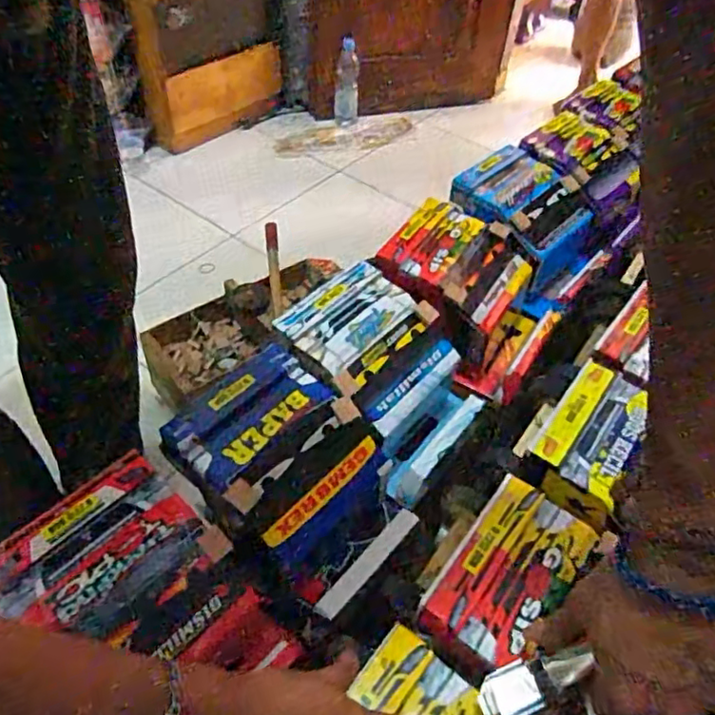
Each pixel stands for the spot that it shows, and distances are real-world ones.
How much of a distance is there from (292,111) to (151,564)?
1.52 meters

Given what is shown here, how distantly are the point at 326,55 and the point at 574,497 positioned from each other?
4.779ft

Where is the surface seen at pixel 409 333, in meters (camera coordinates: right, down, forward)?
(0.053, -0.025, 0.624)

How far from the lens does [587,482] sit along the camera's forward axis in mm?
503

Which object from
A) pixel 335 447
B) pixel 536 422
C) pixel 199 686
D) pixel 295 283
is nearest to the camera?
pixel 199 686

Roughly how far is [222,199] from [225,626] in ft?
4.47

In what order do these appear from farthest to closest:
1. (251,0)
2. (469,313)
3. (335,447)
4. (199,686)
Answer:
(251,0), (469,313), (335,447), (199,686)

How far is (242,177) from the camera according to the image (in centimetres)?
165.1

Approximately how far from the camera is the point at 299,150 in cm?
169.0

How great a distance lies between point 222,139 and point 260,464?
4.395ft

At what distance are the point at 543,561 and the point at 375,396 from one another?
214 mm

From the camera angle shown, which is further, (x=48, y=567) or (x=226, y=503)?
(x=226, y=503)

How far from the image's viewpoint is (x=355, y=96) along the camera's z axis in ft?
5.46

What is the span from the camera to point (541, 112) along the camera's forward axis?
2.15 meters

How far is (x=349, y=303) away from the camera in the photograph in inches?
24.81

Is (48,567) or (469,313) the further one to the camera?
(469,313)

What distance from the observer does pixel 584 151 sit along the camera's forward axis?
2.914 ft

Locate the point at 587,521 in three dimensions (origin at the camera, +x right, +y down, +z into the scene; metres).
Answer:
(0.186, 0.133, 0.489)

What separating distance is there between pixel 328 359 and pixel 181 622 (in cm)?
25.9

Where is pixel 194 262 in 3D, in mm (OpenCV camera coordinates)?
(-366, -212, 1349)

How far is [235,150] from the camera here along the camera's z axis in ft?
5.39

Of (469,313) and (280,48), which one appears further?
(280,48)

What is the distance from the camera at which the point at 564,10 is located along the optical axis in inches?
87.18
